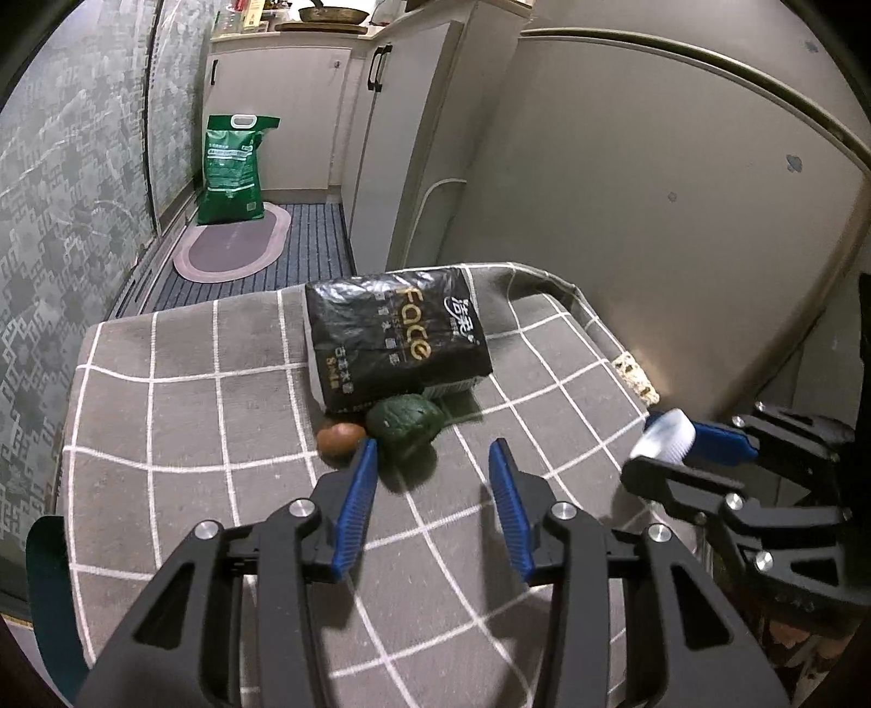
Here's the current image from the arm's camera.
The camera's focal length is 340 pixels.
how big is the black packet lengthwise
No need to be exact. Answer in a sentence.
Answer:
Based on the photo, the length of the black packet is estimated at 0.07 m.
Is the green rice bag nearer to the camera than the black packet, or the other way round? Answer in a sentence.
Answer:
Weighing the black packet against the green rice bag for camera distance, the nearer is the black packet.
